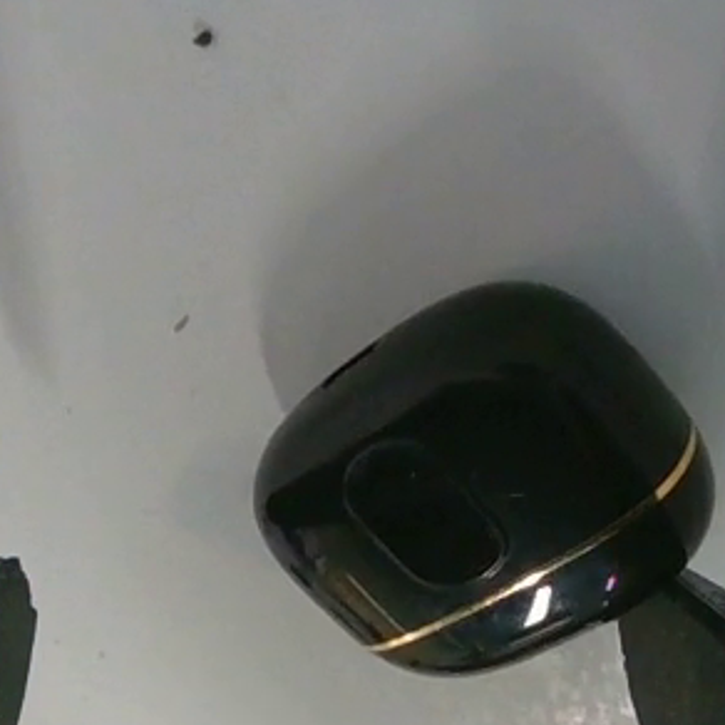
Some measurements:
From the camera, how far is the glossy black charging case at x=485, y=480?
4.7 in
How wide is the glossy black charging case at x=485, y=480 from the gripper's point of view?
1.9 in
